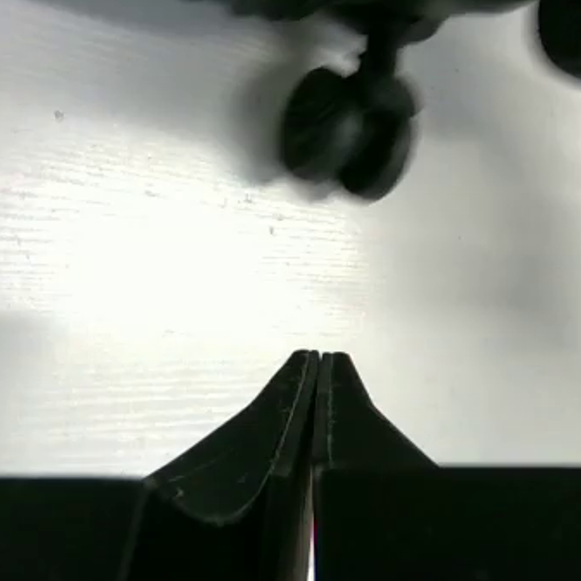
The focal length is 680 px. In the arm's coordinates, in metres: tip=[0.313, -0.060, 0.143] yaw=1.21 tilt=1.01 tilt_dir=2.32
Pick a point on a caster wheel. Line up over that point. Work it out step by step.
Caster wheel: pixel (324, 118)
Spot straight below the gripper: (120, 325)
Offset right in the image ≈ 0.075 m
Offset up in the image ≈ 0.086 m
Image right, in the arm's axes = (cos(yaw), sin(yaw)) = (cos(1.21), sin(1.21)) = (0.353, 0.936)
Image up, in the arm's axes = (-sin(yaw), cos(yaw)) = (-0.936, 0.353)
Move = offset right × image right + offset up × image up = 0.075 × (0.353, 0.936) + 0.086 × (-0.936, 0.353) = (-0.054, 0.101) m
New position = tip + move = (0.313, -0.060) + (-0.054, 0.101) = (0.259, 0.041) m
Distance to move = √((-0.054)² + 0.101²) = 0.115 m
Lined up before moving (within 0.02 m)? 0.115 ≥ 0.02, so no
